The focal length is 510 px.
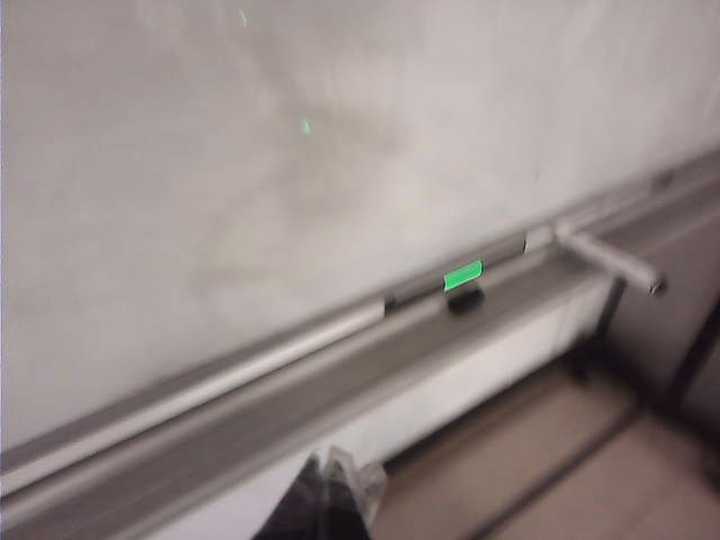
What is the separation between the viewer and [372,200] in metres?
0.362

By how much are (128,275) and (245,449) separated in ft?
0.471

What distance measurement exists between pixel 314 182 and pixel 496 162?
6.82 inches

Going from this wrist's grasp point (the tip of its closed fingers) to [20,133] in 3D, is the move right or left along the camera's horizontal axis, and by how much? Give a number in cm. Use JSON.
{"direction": "left", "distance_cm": 13.9}

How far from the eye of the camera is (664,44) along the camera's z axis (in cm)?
46.2

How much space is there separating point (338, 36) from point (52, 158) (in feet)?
0.504

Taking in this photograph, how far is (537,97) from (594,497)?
1251 mm

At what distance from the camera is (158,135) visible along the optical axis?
25.1 centimetres

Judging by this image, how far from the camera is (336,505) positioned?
8.2cm

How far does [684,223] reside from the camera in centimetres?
58.4

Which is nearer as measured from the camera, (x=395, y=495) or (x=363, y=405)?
(x=363, y=405)

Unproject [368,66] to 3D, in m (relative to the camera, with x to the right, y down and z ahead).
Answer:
(-0.001, -0.119, 0.298)

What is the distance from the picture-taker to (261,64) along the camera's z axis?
261 millimetres

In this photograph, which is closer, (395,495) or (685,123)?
(685,123)

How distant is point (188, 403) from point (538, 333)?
123.0 cm

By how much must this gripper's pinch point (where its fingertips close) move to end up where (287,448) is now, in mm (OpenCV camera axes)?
(-47, 84, 257)

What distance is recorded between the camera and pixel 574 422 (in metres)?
1.504

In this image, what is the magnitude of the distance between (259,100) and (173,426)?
22.9cm

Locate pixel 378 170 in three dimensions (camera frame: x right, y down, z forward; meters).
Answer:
(0.006, -0.069, 0.348)

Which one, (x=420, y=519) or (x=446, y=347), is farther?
(x=420, y=519)

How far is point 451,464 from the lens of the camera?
1398 mm

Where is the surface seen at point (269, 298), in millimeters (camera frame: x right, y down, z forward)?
(-70, 19, 357)

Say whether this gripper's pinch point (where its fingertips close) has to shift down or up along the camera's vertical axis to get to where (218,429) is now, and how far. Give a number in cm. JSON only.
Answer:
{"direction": "down", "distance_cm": 7.4}

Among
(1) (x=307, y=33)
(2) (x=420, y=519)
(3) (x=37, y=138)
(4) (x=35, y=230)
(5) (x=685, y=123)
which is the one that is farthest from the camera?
(2) (x=420, y=519)

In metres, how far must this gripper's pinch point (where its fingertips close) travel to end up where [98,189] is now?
0.212

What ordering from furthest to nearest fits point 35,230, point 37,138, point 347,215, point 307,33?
1. point 347,215
2. point 307,33
3. point 35,230
4. point 37,138

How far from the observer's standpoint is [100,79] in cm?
22.4
